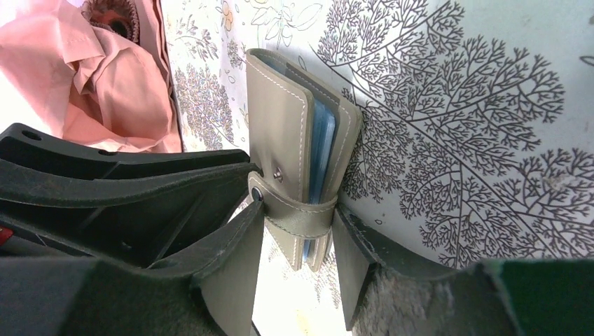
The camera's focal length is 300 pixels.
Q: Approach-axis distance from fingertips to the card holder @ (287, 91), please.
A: 2.6 cm.
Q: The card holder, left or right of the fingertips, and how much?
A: 0.4 cm left.
